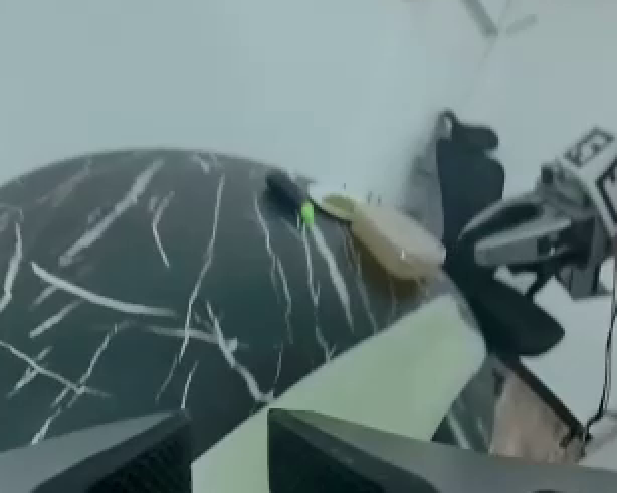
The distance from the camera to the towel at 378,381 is 296 mm.
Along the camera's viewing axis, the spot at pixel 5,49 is 320 mm out.
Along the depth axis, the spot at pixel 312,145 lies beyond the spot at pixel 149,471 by 953 mm.
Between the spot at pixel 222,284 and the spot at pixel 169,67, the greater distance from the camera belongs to the spot at pixel 169,67.
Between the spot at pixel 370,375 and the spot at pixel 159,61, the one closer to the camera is the spot at pixel 370,375.
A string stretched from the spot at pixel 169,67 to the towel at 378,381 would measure 714 mm.
